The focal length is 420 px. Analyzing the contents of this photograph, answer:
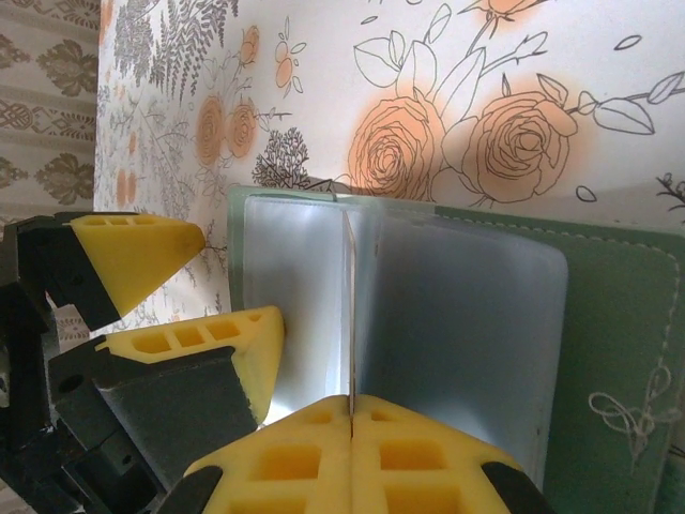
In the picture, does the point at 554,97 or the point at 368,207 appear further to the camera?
the point at 368,207

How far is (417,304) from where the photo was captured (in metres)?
0.114

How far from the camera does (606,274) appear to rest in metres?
0.081

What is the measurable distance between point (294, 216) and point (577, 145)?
0.094 metres

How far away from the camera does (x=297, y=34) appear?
17.0cm

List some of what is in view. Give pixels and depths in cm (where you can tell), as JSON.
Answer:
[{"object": "thin credit card", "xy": [352, 311]}, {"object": "sage-green card holder", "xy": [615, 321], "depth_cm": 7.9}]

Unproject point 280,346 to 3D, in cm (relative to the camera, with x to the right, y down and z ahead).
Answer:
(-2.5, 3.4, 16.0)

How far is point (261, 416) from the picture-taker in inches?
5.82

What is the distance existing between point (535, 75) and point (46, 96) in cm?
62.4

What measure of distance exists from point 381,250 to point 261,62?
0.120 meters

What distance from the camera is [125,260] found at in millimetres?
209

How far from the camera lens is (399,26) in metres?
0.127

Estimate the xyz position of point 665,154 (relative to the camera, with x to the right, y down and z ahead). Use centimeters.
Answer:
(5.9, -1.9, 7.7)

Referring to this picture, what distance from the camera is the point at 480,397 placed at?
99 millimetres

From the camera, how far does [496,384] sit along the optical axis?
95 mm

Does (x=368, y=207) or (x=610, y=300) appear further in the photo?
(x=368, y=207)

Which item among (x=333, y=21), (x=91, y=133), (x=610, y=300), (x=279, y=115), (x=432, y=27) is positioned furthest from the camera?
(x=91, y=133)

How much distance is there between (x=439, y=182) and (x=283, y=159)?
3.32 inches
